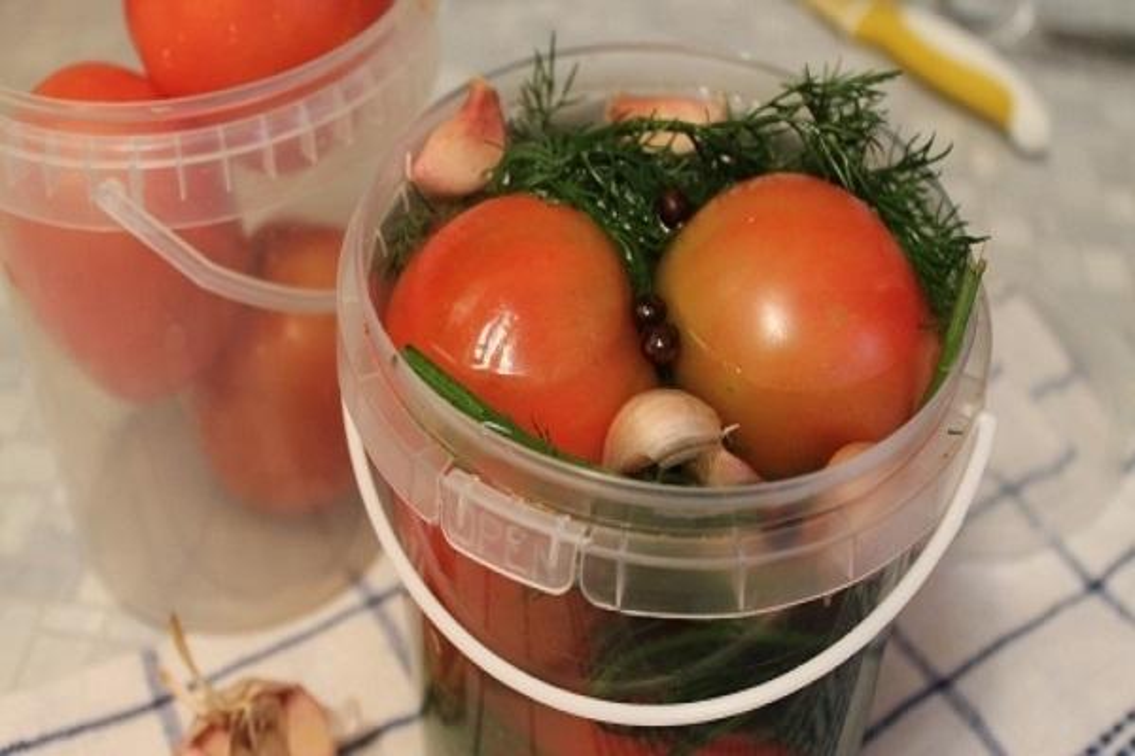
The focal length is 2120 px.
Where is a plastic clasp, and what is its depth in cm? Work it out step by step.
Position in the image: (509, 533)
Opposite edges: (439, 494), (576, 569)
Apparent size = sqrt((576 - 439)**2 + (569 - 494)**2) = 156 px
Real size ~ 3.1 cm
Distance = focal length * real size / apparent size = 2120 * 3.1 / 156 = 42.1 cm
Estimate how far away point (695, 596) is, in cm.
41.8
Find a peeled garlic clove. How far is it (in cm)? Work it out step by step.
Position in the image: (661, 431)
Opposite edges: (604, 446), (715, 414)
Apparent size = sqrt((715 - 604)**2 + (446 - 414)**2) = 116 px
Real size ~ 2.3 cm
Distance = focal length * real size / apparent size = 2120 * 2.3 / 116 = 42.0 cm
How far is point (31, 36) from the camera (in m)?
0.562
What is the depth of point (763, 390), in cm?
43.0
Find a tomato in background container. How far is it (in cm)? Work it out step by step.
Position in the image: (279, 388)
Opposite edges: (271, 509), (294, 225)
Apparent size = sqrt((294 - 271)**2 + (509 - 225)**2) = 285 px
Real size ~ 7.3 cm
Distance = focal length * real size / apparent size = 2120 * 7.3 / 285 = 54.3 cm
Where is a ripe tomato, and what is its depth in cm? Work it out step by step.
Position in the image: (799, 322)
Opposite edges: (734, 189), (855, 439)
Apparent size = sqrt((855 - 734)**2 + (439 - 189)**2) = 278 px
Real size ~ 5.7 cm
Distance = focal length * real size / apparent size = 2120 * 5.7 / 278 = 43.5 cm
